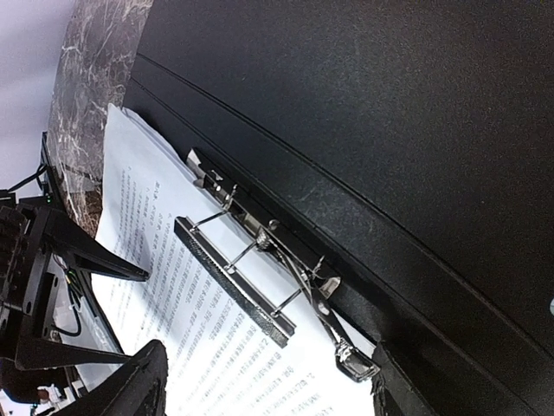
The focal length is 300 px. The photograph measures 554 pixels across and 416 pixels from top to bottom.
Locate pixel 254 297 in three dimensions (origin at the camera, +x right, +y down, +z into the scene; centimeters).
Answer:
(-0.5, 3.2, 10.2)

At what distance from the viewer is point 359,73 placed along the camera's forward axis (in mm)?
91

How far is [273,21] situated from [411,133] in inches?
2.95

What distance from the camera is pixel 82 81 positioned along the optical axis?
10.88 inches

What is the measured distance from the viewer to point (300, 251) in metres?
0.111

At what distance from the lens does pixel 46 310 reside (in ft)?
0.523

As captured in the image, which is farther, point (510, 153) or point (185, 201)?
point (185, 201)

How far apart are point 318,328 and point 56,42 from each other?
59.4cm

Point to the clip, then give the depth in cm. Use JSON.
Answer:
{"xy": [235, 284], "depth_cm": 10.5}

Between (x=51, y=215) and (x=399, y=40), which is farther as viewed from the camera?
(x=51, y=215)

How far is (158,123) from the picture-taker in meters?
0.169

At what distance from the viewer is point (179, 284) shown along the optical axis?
169 millimetres

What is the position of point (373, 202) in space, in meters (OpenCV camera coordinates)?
(0.035, -0.002, 0.094)

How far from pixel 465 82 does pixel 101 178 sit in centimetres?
27.7

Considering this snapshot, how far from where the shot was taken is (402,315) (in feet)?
0.301

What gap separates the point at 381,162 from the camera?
9.1 cm

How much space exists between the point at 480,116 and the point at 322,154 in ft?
0.184

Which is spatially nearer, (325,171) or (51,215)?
(325,171)
